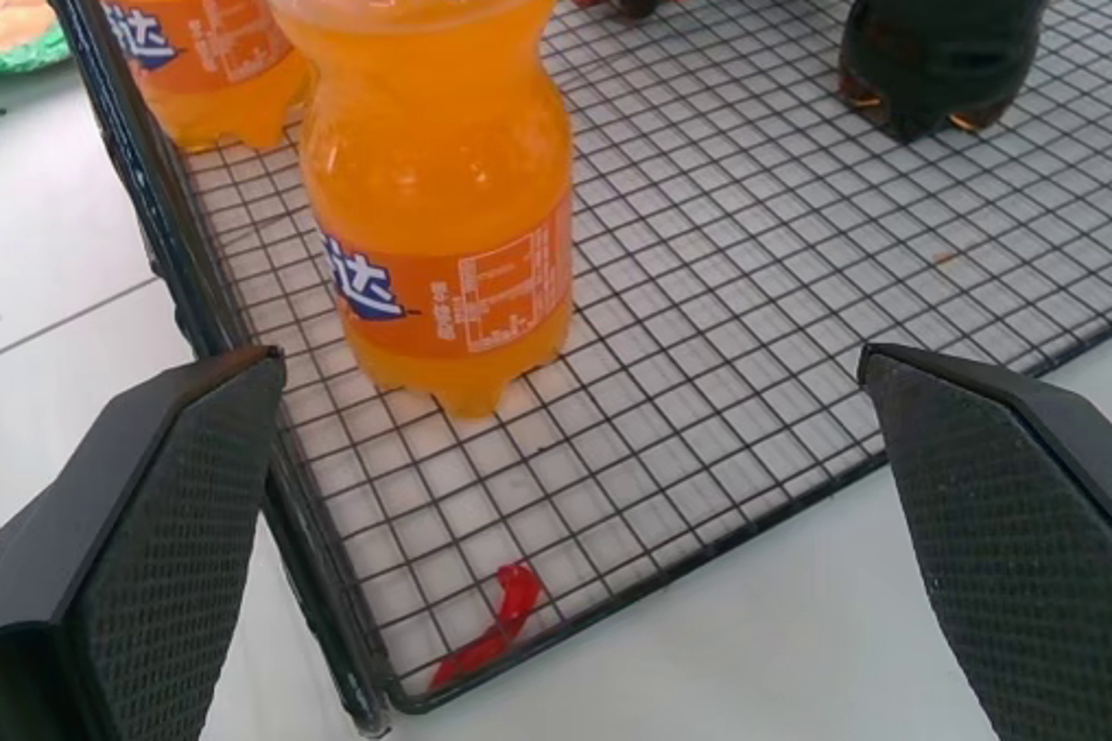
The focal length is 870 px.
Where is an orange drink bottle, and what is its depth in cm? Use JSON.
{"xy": [424, 134], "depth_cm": 16.8}
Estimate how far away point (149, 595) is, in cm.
6.8
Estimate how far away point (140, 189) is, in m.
0.106
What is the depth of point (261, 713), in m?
0.183
